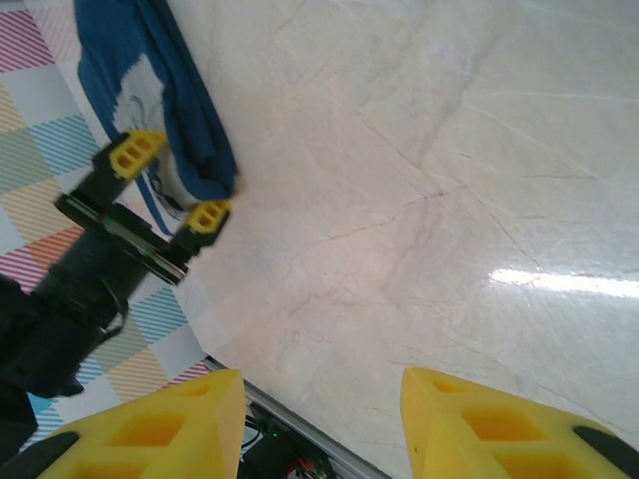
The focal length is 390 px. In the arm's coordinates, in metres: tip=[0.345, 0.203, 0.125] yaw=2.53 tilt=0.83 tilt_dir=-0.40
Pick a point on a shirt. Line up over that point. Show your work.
Shirt: pixel (191, 111)
Spot straight below the gripper: (528, 213)
Offset right in the image ≈ -0.242 m
Offset up in the image ≈ -0.006 m, after correcting for the viewing angle (in raw pixels, the point is above the landing spot)
Image right, in the arm's axes = (cos(yaw), sin(yaw)) = (cos(2.53), sin(2.53)) = (-0.819, 0.574)
Image up, in the arm's axes = (-sin(yaw), cos(yaw)) = (-0.574, -0.819)
Move = offset right × image right + offset up × image up = -0.242 × (-0.819, 0.574) + (-0.006) × (-0.574, -0.819) = (0.202, -0.134) m
Goal = tip + move = (0.345, 0.203) + (0.202, -0.134) = (0.547, 0.069) m
Distance to move = √(0.202² + (-0.134)²) = 0.242 m
Lined up before moving (within 0.02 m)? 0.242 ≥ 0.02, so no
